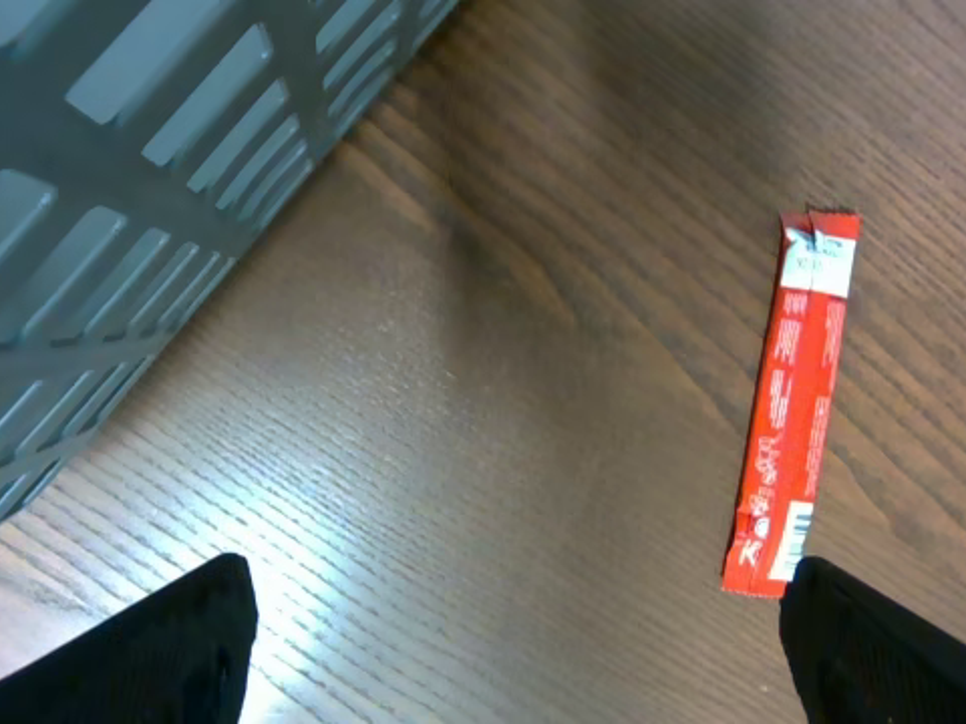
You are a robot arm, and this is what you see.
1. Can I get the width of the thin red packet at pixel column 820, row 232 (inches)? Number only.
1.1
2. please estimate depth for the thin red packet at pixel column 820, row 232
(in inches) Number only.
10.4
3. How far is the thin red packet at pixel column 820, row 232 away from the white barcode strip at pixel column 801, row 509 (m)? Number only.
0.112
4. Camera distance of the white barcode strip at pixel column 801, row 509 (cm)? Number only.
25.9
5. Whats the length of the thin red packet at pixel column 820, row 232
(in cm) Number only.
15.8
